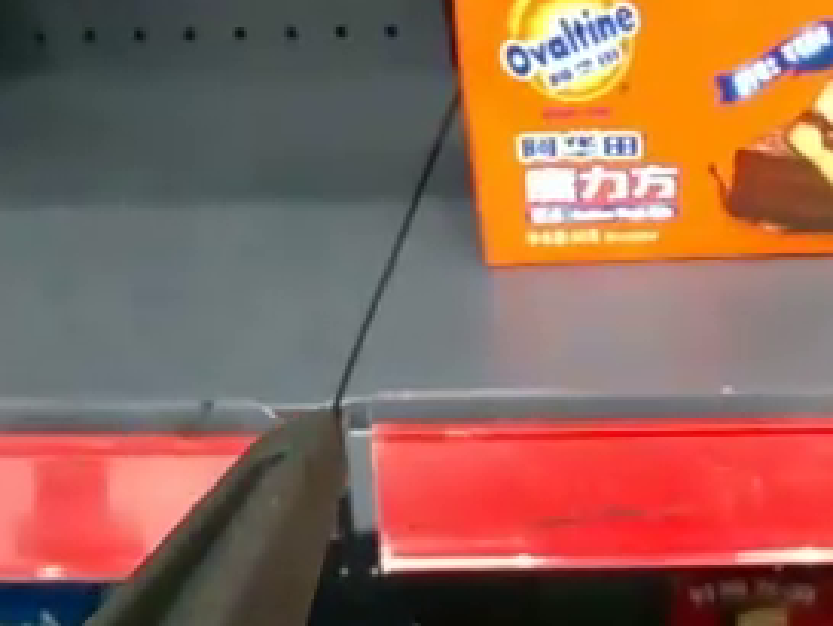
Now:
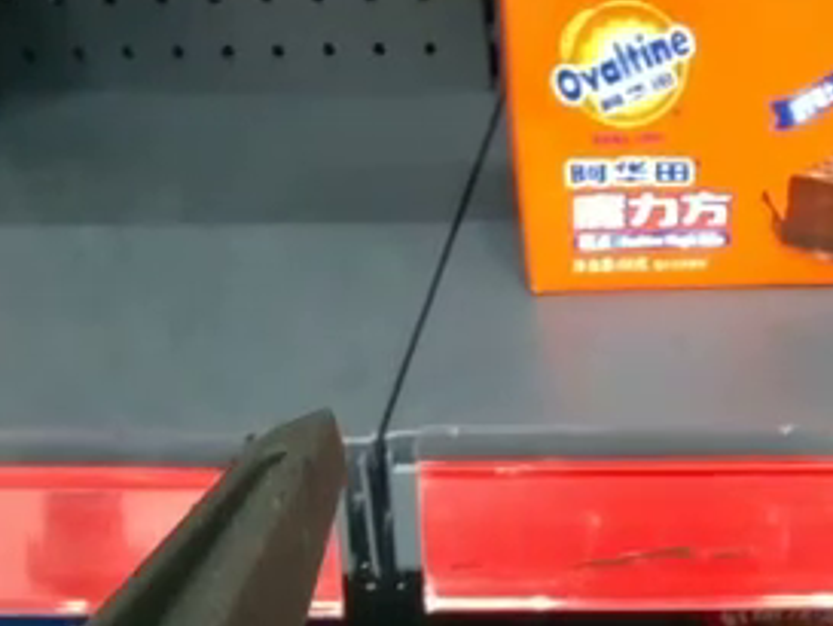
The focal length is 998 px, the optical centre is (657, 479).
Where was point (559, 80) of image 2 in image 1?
[508, 56]
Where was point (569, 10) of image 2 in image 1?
out of view
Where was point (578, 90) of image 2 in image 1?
[527, 65]
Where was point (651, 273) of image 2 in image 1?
[603, 245]
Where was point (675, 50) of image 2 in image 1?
[621, 25]
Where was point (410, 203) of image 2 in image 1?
[368, 181]
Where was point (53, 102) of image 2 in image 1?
[14, 85]
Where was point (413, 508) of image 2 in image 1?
[368, 471]
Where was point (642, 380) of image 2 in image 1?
[592, 347]
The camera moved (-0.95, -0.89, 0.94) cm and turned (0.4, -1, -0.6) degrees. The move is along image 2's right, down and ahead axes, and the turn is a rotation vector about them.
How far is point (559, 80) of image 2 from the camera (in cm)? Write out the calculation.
Same point in image 1: (508, 56)
Lens distortion: small
Corrected for the turn = (508, 56) rotated by (-0.4, 1, 0.6) degrees = (531, 64)
Parallax in x = 531 - 559 = -28 px
Pixels from centre = 531 - 657 = -126 px
Depth = (focal length * move right - pixels from centre * move ahead) / parallax = (998 * (-0.95) - (-126) * 0.94) / (-28) = (-948.1 - (-118.44)) / (-28) = -829.66 / (-28) = 29.6 cm
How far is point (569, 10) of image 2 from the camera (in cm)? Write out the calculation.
Same point in image 1: out of view, so can't triangulate
Depth ≈ 27.7 cm
